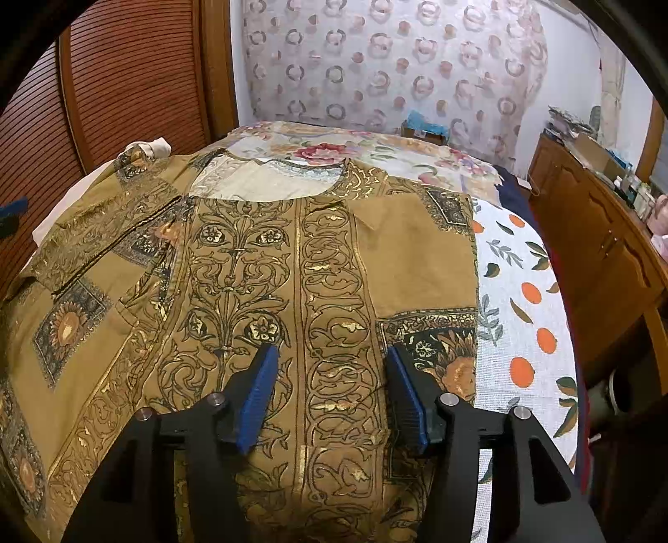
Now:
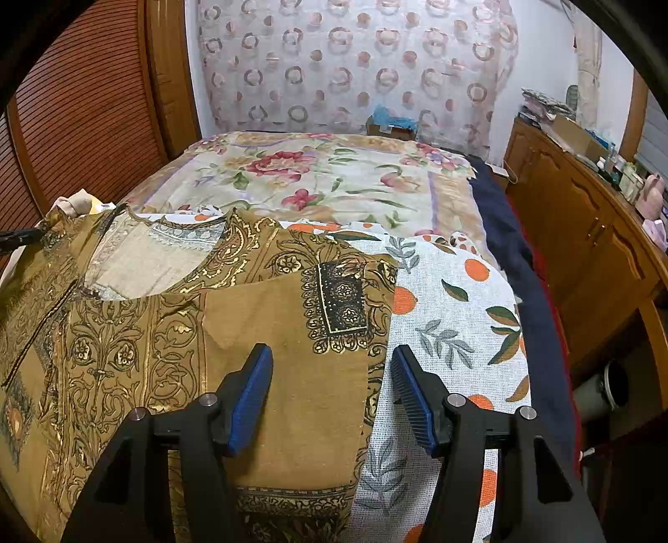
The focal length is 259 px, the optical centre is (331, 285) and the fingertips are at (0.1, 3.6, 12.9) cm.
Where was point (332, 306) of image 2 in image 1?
[446, 210]
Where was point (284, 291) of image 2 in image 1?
[409, 203]
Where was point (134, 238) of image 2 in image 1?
[247, 170]
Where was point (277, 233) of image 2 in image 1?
[388, 177]
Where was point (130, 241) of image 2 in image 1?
[242, 172]
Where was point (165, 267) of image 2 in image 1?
[293, 188]
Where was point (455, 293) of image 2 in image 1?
[506, 230]
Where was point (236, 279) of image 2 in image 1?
[367, 196]
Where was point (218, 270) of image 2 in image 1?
[346, 194]
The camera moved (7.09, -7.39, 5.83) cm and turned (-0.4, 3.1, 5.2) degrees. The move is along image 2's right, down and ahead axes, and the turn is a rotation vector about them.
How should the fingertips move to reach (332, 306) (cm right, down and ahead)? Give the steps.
In image 1: (446, 210)
Lens distortion: too large to triangulate
Depth ≈ 12.4 cm
Right of the camera = (x − centre x) × depth / focal length = (332 − 331) × 12.4 / 259 = 0.0 cm
Down from the camera = (y − centre y) × depth / focal length = (306 − 285) × 12.4 / 259 = 1.0 cm
From the fingertips = (right, down, depth) − fingertips = (0.0, 1.0, 12.4) − (0.1, 3.6, 12.9) = (-0.1, -2.6, -0.5) cm
Between the fingers? no
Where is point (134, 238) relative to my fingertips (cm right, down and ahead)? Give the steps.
In image 1: (247, 170)
Lens distortion: too large to triangulate
Depth ≈ 18.7 cm
Right of the camera ≈ -18.5 cm
Down from the camera ≈ -4.4 cm
From the fingertips = (right, down, depth) − fingertips = (-18.5, -4.4, 18.7) − (0.1, 3.6, 12.9) = (-18.6, -8.0, 5.8) cm
Between the fingers? no
